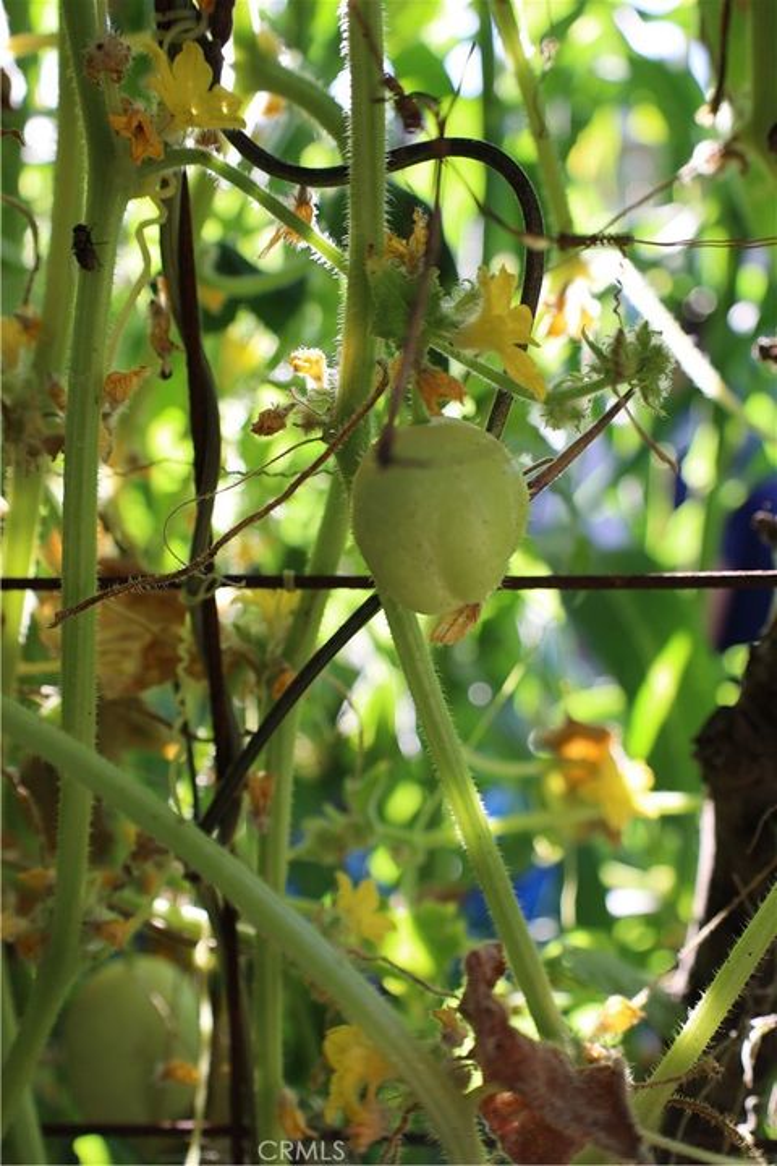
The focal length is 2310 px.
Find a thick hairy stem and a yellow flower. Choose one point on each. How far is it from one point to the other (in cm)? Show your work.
Thick hairy stem: at (475, 823), depth: about 68.2 cm
Yellow flower: at (502, 329), depth: about 63.8 cm
Offset in the image plane: about 14.1 cm
Depth offset = 68.2 - 63.8 = 4.4 cm
Distance = sqrt(offset in the image plane^2 + depth offset^2) = sqrt(14.1^2 + 4.4^2) = 14.8 cm
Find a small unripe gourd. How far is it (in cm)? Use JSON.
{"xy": [439, 515], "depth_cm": 60.3}
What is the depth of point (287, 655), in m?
0.816
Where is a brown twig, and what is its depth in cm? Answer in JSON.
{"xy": [232, 531], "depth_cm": 68.2}
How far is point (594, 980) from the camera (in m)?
0.892
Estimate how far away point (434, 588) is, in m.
0.614
